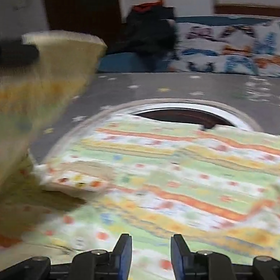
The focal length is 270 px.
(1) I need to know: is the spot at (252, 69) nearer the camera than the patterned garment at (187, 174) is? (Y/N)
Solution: N
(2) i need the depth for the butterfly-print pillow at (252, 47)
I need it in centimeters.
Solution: The depth is 173.9 cm.
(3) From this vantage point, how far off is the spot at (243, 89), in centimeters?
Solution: Close to 53.0 cm.
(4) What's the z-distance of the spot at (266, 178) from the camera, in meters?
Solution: Its depth is about 0.273 m.
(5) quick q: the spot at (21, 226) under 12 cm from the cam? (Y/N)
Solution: N
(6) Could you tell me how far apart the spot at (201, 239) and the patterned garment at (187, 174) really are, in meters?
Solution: Just about 0.107 m.
